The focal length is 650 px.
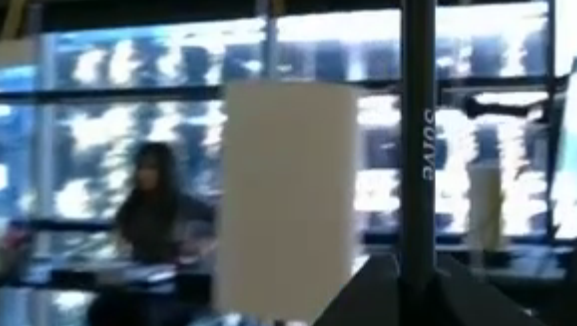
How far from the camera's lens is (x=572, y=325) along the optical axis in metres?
0.648

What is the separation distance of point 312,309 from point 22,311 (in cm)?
390.7

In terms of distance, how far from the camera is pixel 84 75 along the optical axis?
424.7 centimetres

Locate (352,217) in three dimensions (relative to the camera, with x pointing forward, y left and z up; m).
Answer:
(0.687, -0.070, -0.057)

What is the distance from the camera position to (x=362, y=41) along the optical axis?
357.6 cm

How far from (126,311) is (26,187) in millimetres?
1728

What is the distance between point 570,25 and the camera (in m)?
3.127

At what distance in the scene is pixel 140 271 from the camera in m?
2.466

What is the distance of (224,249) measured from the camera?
707 mm

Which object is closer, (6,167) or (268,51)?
(268,51)

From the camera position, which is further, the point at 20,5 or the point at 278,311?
the point at 20,5

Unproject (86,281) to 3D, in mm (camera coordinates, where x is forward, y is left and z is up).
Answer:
(2398, 721, -426)

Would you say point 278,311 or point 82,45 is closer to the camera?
point 278,311

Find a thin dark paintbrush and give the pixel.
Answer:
[414,45]

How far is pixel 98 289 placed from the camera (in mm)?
2361

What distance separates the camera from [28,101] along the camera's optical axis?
14.241 ft

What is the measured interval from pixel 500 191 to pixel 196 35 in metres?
2.734

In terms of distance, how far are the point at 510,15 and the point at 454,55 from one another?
0.352 m
